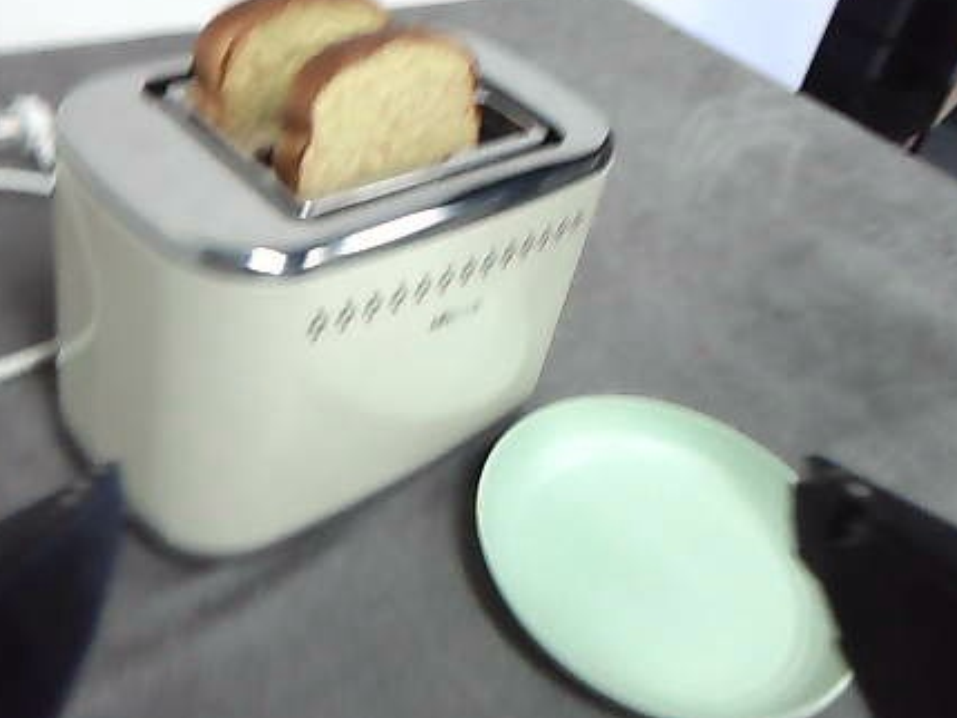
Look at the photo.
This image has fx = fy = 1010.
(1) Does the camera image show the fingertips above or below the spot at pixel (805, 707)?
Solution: above
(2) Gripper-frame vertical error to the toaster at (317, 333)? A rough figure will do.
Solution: down 8 cm
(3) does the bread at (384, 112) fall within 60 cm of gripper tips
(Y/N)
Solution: Y
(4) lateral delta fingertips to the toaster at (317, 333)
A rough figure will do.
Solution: left 6 cm
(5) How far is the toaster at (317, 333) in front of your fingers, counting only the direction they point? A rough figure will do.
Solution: 25 cm
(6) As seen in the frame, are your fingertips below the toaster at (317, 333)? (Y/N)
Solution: Y
